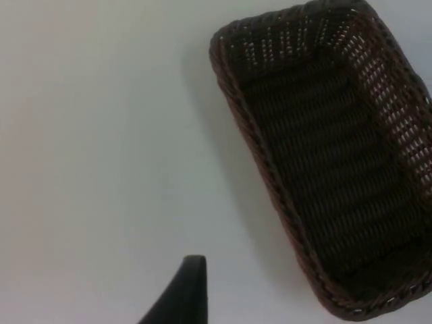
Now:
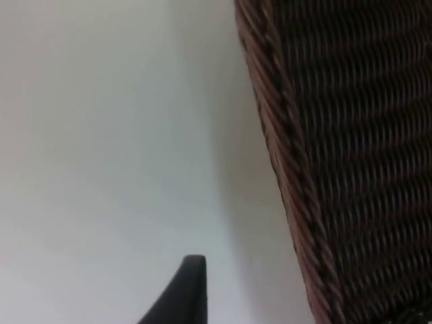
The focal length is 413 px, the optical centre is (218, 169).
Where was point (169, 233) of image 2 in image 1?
[205, 223]
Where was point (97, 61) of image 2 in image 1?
[153, 133]
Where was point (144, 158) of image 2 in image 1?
[184, 181]
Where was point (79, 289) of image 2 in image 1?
[154, 260]
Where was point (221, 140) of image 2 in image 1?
[229, 166]
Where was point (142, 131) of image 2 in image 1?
[181, 166]
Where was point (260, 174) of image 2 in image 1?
[258, 184]
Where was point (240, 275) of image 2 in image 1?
[254, 247]
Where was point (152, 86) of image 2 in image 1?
[184, 141]
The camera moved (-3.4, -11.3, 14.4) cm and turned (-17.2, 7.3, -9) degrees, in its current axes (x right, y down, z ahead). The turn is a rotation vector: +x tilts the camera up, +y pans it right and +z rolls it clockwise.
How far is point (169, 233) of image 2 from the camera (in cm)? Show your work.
Match in image 1: (205, 223)
Lens distortion: small
Without the rotation = (205, 223) rotated by (17.2, -7.3, 9) degrees = (153, 91)
Disparity in y = 91 - 233 = -142 px
Pixels from centre = 91 - 169 = -78 px
Depth = (focal length * move down - pixels from centre * move ahead) / disparity = (413 * (-11.3) - (-78) * 14.4) / (-142) = (-4666.9 - (-1123.2)) / (-142) = -3543.7 / (-142) = 25.0 cm
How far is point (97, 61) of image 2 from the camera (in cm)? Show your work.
Match in image 1: (153, 133)
Lens distortion: small
Without the rotation = (153, 133) rotated by (17.2, -7.3, 9) degrees = (108, -18)
Disparity in y = -18 - 61 = -79 px
Pixels from centre = -18 - 169 = -187 px
Depth = (focal length * move down - pixels from centre * move ahead) / disparity = (413 * (-11.3) - (-187) * 14.4) / (-79) = (-4666.9 - (-2692.8)) / (-79) = -1974.1 / (-79) = 25.0 cm
